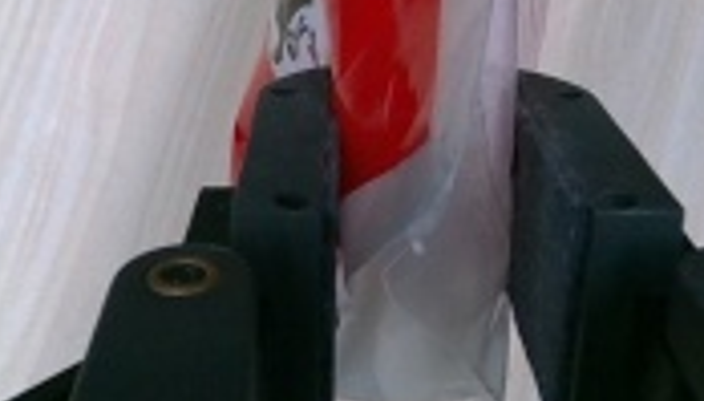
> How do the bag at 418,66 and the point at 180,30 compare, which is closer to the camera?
The bag at 418,66.
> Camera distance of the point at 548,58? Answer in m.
0.349 meters.
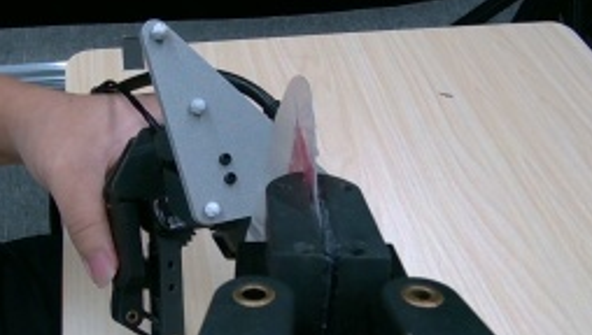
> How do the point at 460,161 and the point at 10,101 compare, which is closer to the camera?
The point at 10,101.
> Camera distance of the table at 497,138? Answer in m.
0.509 meters.
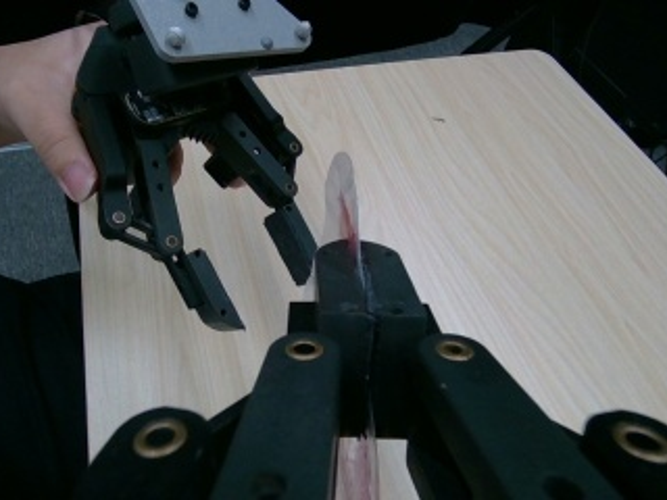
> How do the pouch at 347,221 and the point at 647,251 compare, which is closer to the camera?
The pouch at 347,221.
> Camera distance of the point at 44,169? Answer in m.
1.150 meters.
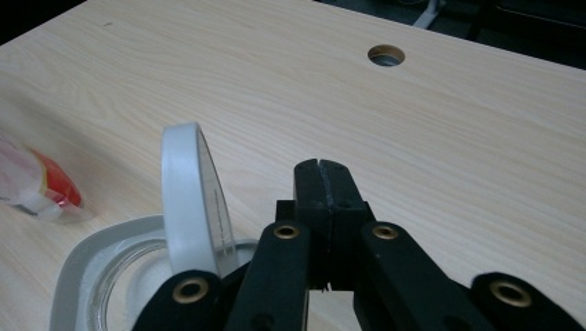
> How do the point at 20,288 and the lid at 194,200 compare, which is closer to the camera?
The lid at 194,200.
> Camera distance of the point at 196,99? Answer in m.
0.382 meters.
